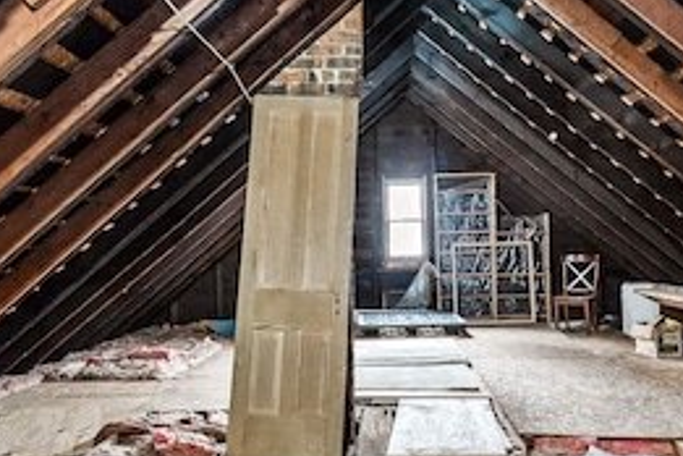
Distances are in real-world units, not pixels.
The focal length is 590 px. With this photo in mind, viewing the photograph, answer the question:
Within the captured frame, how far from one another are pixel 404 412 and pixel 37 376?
346 cm

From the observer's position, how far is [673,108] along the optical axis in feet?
10.7

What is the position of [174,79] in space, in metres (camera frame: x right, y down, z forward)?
(-0.79, -0.70, 2.86)

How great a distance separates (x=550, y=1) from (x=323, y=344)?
2270 mm

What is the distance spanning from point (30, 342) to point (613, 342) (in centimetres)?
602

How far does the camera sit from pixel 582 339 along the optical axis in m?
6.96

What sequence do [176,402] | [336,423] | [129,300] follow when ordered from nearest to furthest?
1. [336,423]
2. [176,402]
3. [129,300]

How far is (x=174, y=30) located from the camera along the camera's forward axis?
2239 mm

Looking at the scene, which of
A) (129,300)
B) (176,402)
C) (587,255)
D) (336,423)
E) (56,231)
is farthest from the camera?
(587,255)

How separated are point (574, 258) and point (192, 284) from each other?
573cm

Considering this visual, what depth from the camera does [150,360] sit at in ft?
18.5

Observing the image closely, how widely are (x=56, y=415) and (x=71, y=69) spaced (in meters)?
2.59

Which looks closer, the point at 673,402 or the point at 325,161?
the point at 325,161

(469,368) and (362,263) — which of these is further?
(362,263)

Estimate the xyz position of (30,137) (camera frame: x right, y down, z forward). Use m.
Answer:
(-1.17, -0.33, 2.29)

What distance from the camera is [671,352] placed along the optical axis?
5.77 metres

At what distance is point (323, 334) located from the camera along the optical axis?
2.88 metres

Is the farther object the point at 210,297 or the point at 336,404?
the point at 210,297

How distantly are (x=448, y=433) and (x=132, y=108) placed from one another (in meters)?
2.31

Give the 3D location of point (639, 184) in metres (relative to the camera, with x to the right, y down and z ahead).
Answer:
(2.82, -0.39, 5.43)

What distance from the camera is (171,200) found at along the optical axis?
169 inches

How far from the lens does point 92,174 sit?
9.22ft

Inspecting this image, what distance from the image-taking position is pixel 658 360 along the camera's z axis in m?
5.56
